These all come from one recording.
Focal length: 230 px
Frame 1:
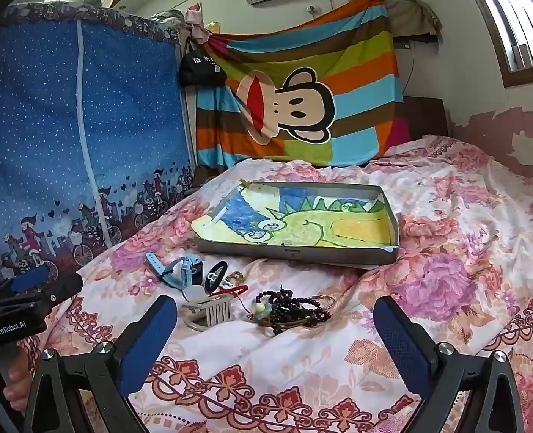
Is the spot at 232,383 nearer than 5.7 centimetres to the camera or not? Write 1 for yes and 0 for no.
0

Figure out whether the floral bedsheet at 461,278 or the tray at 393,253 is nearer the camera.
the floral bedsheet

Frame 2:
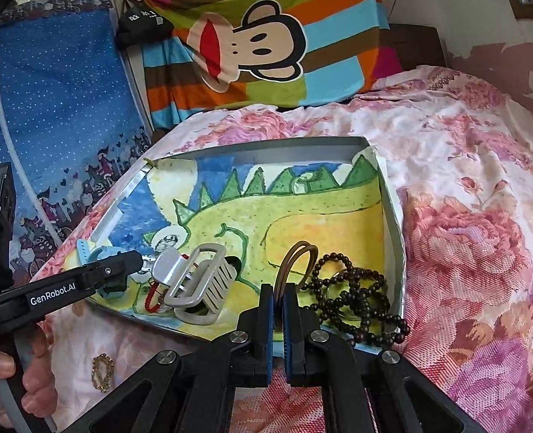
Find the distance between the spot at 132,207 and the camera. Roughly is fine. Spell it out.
thirty-one centimetres

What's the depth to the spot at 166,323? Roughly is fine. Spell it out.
fifteen centimetres

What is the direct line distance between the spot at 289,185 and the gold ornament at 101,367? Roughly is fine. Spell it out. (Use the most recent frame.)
twenty-nine centimetres

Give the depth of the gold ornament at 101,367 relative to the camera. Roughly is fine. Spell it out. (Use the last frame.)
fourteen centimetres

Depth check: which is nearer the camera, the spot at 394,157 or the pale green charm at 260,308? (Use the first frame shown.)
the pale green charm at 260,308

